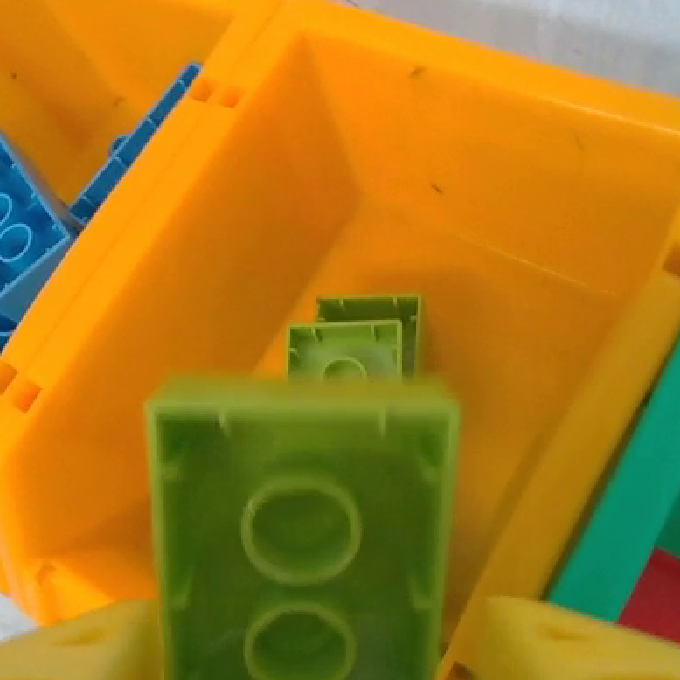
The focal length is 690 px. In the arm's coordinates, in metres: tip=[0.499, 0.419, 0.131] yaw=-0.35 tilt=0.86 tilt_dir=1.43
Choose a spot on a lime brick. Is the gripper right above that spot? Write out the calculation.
Lime brick: at (301, 567)
Going straight down, the gripper lands at: (320, 635)
Offset right in the picture ≈ 0.002 m
Offset up in the picture ≈ 0.007 m
Picture right, in the arm's axes = (cos(yaw), sin(yaw)) = (cos(-0.35), sin(-0.35)) = (0.939, -0.343)
Picture up, in the arm's axes = (-sin(yaw), cos(yaw)) = (0.343, 0.939)
Move = offset right × picture right + offset up × picture up = 0.002 × (0.939, -0.343) + 0.007 × (0.343, 0.939) = (0.004, 0.006) m
Goal = tip + move = (0.499, 0.419) + (0.004, 0.006) = (0.503, 0.425) m
Length of the move = √(0.004² + 0.006²) = 0.007 m
Lined up (within 0.02 m)? 0.007 < 0.02, so yes
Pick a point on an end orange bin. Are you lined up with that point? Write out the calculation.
End orange bin: at (39, 25)
Going straight down, the gripper lands at: (320, 635)
Offset right in the picture ≈ -0.111 m
Offset up in the picture ≈ 0.203 m
Picture right, in the arm's axes = (cos(yaw), sin(yaw)) = (cos(-0.35), sin(-0.35)) = (0.939, -0.343)
Picture up, in the arm's axes = (-sin(yaw), cos(yaw)) = (0.343, 0.939)
Move = offset right × picture right + offset up × picture up = -0.111 × (0.939, -0.343) + 0.203 × (0.343, 0.939) = (-0.035, 0.229) m
Goal = tip + move = (0.499, 0.419) + (-0.035, 0.229) = (0.464, 0.648) m
Length of the move = √((-0.035)² + 0.229²) = 0.232 m
Lined up (within 0.02 m)? 0.232 ≥ 0.02, so no
